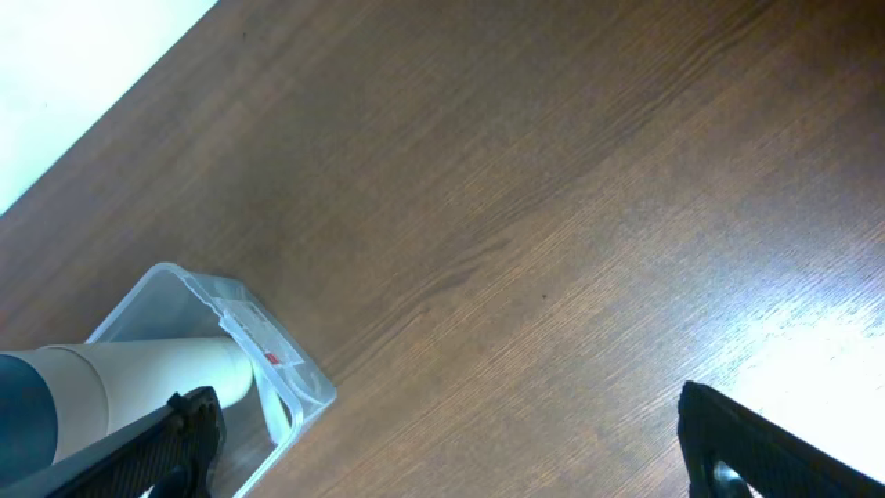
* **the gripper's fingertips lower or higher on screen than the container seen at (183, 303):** lower
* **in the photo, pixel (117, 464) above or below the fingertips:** below
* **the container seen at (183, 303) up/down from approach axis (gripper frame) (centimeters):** down by 15.4
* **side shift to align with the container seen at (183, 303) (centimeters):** left by 24.5
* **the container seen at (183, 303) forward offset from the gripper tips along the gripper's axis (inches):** 11.4
